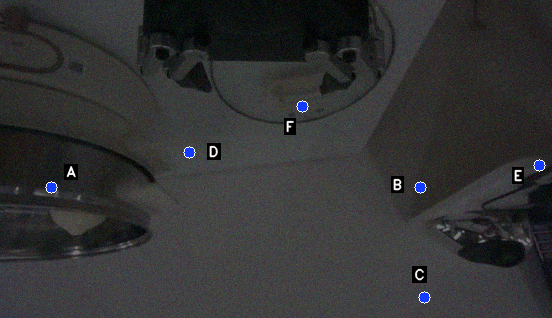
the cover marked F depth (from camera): 428 mm
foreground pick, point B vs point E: Point E
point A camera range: 255 mm
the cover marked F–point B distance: 457 mm
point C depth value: 603 mm
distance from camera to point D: 631 mm
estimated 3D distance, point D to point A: 378 mm
